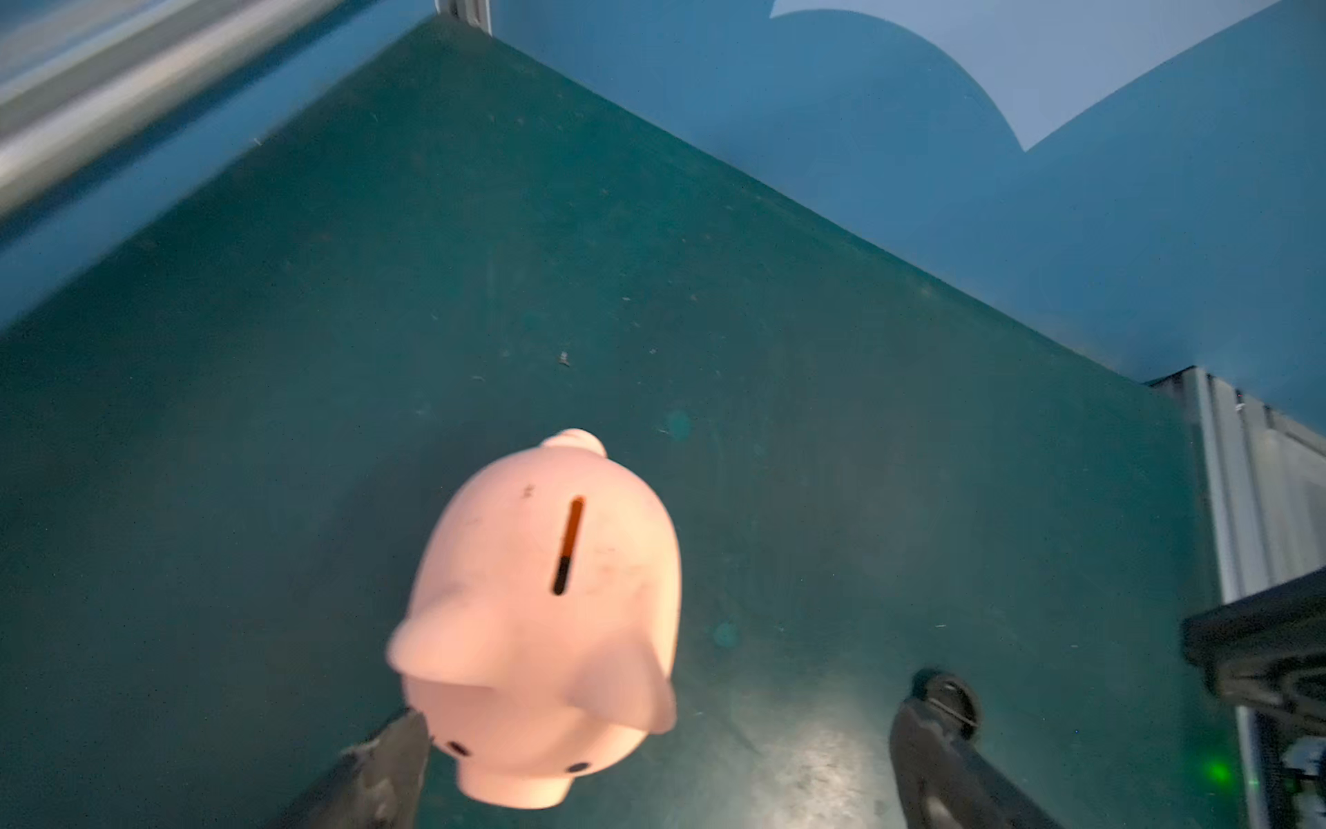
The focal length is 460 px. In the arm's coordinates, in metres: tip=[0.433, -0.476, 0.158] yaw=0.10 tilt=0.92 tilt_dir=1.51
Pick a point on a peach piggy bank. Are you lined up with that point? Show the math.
Peach piggy bank: at (532, 649)
Going straight down, the gripper lands at: (626, 685)
Offset right in the picture ≈ -0.027 m
Offset up in the picture ≈ 0.009 m
Picture right, in the arm's axes = (cos(yaw), sin(yaw)) = (cos(0.10), sin(0.10)) = (0.995, 0.100)
Picture up, in the arm's axes = (-sin(yaw), cos(yaw)) = (-0.100, 0.995)
Move = offset right × picture right + offset up × picture up = -0.027 × (0.995, 0.100) + 0.009 × (-0.100, 0.995) = (-0.028, 0.006) m
Goal = tip + move = (0.433, -0.476) + (-0.028, 0.006) = (0.405, -0.470) m
Length of the move = √((-0.028)² + 0.006²) = 0.029 m
Lined up (within 0.02 m)? 0.029 ≥ 0.02, so no
